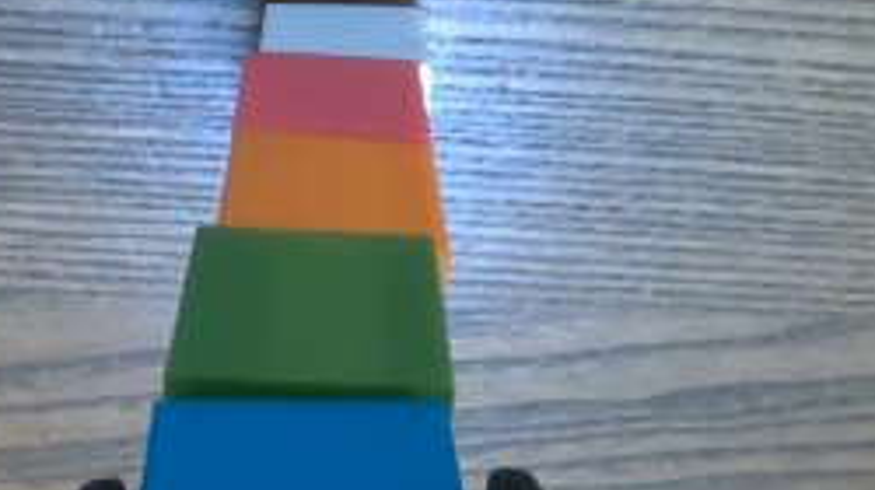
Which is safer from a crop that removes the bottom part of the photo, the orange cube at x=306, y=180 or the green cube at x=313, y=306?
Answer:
the orange cube
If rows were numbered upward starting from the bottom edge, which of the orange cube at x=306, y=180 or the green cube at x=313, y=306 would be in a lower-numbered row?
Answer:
the green cube
